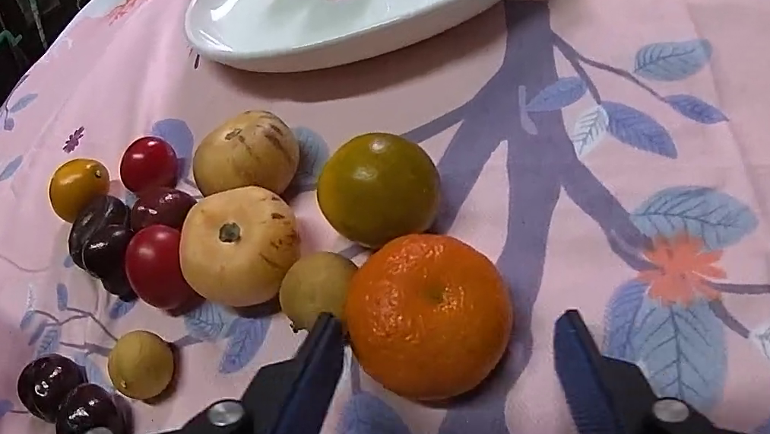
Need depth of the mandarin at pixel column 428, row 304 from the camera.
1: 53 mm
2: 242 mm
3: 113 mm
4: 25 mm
3
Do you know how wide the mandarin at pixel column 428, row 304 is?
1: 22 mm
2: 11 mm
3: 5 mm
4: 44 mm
4
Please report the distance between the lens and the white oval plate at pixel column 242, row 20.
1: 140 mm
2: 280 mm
2
